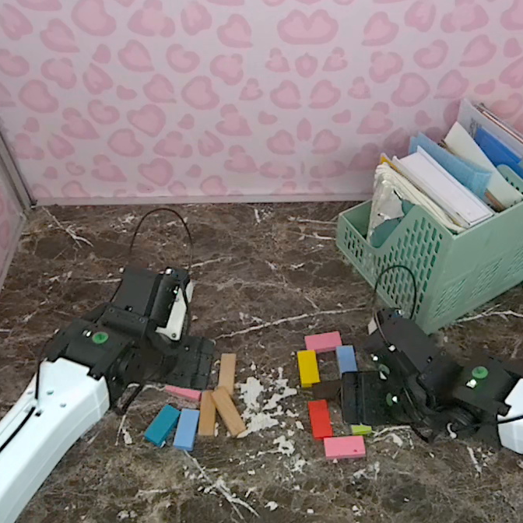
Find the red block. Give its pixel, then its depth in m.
(320, 412), 0.924 m
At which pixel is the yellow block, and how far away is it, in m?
(309, 375), 0.966 m
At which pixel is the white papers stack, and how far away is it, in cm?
(403, 178), 89.7 cm
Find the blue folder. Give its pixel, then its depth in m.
(498, 150), 0.998 m
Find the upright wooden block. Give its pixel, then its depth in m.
(228, 359), 0.986 m
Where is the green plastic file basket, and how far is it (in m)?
(443, 277), 0.876 m
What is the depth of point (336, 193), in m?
1.276
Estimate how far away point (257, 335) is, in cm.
102.6
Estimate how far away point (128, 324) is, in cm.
62.2
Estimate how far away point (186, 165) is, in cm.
121.1
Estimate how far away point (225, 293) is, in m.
1.088
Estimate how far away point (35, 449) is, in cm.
47.3
